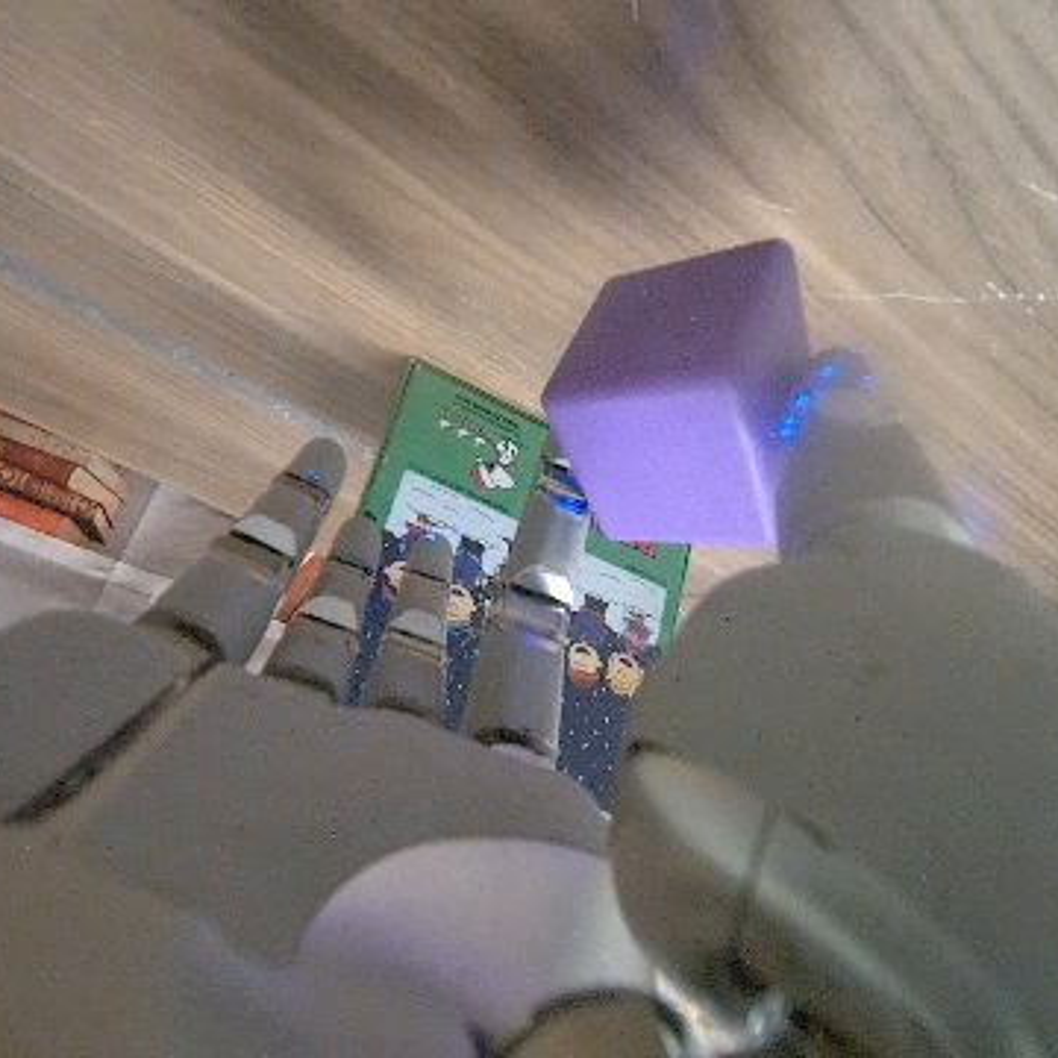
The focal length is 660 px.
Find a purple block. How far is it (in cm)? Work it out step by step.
Position in the image: (677, 368)
Edges: (545, 392), (789, 392)
Span in pixels = 789 - 545 = 244 px
Physical span ≈ 4.4 cm
Depth = focal length * physical span / span in pixels = 660 * 4.4 / 244 = 11.9 cm
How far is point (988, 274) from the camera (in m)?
0.175
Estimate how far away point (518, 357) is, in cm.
26.5
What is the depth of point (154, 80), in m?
0.202
